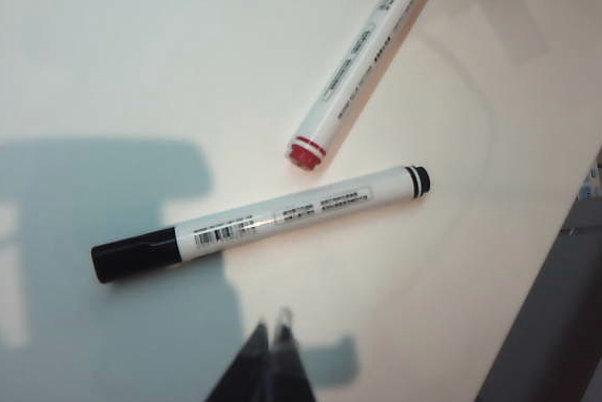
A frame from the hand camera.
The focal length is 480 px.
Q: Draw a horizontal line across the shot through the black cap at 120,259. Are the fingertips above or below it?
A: The fingertips appear below the black cap at 120,259 in the shot.
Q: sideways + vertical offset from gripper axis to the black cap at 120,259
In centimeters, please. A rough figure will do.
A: To line the gripper up with the black cap at 120,259 in its own frame, it should move 7 centimeters left and 5 centimeters down.
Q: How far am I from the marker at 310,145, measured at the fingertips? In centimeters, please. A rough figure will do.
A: The fingertips are 12 centimeters from the marker at 310,145.
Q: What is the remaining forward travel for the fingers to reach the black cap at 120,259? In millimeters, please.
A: Approx. 76 millimeters.
